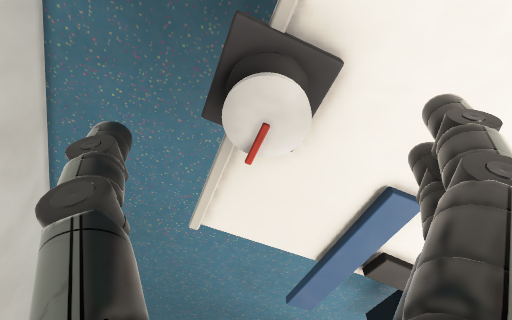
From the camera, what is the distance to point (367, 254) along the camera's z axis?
25.6 cm

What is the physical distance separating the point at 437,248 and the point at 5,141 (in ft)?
4.218

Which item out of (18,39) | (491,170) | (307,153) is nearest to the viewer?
(491,170)

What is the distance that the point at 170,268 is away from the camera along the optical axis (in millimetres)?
1696

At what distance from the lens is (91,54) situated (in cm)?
97.3

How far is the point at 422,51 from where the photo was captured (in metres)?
0.162

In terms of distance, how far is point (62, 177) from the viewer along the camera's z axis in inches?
3.64

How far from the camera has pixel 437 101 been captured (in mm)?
109

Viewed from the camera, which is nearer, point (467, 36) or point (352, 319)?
point (467, 36)

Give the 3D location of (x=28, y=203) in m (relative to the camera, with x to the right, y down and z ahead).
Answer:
(-1.033, 0.197, 1.224)

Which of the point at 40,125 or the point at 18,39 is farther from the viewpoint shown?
the point at 40,125

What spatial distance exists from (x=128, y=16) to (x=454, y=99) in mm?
1040

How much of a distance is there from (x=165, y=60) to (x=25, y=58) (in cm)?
45.0

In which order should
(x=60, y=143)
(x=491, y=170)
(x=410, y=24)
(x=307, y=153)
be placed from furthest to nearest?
(x=60, y=143)
(x=307, y=153)
(x=410, y=24)
(x=491, y=170)

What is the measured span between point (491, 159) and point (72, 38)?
1201 mm

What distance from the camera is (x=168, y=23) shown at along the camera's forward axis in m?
0.902

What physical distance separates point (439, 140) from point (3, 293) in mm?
1867

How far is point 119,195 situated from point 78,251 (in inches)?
1.31

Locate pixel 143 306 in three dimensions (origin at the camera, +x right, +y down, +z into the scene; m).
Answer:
(-0.025, 0.033, 0.060)

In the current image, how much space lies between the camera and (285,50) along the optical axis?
0.514 feet

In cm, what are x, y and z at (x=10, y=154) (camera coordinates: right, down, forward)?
(-90.8, -2.0, 99.7)

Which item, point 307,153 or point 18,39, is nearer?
point 307,153

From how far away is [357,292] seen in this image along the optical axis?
1738mm
